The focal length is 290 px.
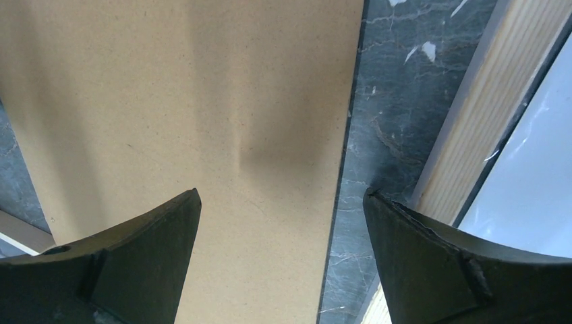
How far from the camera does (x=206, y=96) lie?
0.17 metres

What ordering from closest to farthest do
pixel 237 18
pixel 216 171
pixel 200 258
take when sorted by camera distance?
pixel 237 18 → pixel 216 171 → pixel 200 258

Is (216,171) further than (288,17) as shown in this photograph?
Yes

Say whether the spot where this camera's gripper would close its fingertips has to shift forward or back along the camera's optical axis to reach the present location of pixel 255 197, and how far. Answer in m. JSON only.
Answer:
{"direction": "forward", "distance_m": 0.034}

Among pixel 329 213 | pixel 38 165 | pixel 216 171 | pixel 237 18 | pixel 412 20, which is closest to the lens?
pixel 412 20

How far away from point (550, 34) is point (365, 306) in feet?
0.54

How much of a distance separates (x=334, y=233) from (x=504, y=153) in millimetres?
91

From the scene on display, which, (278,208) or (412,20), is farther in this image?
(278,208)

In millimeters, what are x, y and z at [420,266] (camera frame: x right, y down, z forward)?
(42, 32, 89)

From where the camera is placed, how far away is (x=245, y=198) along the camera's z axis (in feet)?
0.61

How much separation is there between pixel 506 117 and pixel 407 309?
3.29 inches

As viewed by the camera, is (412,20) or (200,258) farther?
(200,258)

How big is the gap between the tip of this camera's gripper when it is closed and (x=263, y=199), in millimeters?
35

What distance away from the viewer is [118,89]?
196mm

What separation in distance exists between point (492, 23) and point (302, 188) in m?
0.11

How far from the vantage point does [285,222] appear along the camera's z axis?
0.18 m

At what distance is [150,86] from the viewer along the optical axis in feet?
0.60

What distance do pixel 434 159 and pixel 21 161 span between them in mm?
374

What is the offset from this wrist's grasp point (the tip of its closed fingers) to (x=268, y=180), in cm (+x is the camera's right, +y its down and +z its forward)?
(-0.8, -0.6, 2.5)

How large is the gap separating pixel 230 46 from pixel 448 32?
0.10 metres

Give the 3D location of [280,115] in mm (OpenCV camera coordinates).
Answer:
(-2, -25, 154)

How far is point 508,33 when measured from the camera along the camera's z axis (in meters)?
0.10

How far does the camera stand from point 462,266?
68mm

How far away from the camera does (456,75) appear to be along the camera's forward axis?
0.12 metres

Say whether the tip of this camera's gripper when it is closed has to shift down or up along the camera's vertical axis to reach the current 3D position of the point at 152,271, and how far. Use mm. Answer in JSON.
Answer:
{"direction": "down", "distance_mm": 19}

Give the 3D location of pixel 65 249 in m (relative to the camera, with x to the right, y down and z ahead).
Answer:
(-0.057, 0.023, 0.076)

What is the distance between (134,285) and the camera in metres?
0.09
